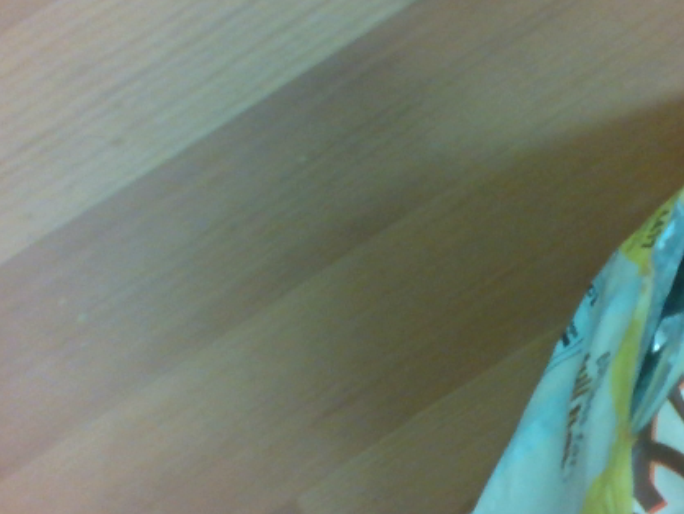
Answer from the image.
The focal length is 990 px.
Prompt: How far does the camera sit from the bag at column 679, row 464?
Response: 22.9 cm

Prompt: distance from camera to point column 207, row 419?
Response: 24.8 cm

Prompt: What's the distance between point column 678, row 236 and the bag at column 679, row 464?
Response: 6.1 cm

Prompt: How far off is point column 678, row 236 from whoever took this picture?
Response: 19.9 cm

Prompt: From point column 413, row 154, how far is point column 573, row 7?
Response: 5.5 cm

Prompt: How far away does point column 413, row 154 sit from the point where this was shot?
Response: 24.4 cm

Prompt: How far does the camera sit from point column 612, row 23?
Response: 24.4 cm

